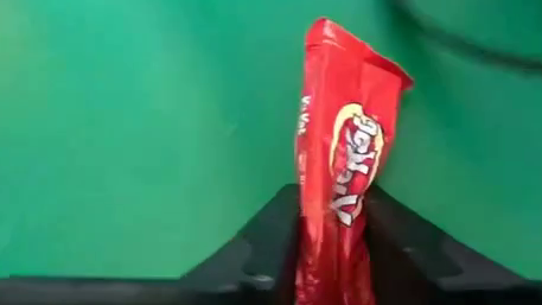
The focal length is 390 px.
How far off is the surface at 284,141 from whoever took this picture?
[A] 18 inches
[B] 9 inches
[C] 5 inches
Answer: C
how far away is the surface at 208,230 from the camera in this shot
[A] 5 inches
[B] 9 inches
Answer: A
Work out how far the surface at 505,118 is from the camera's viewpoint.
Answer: 4 inches
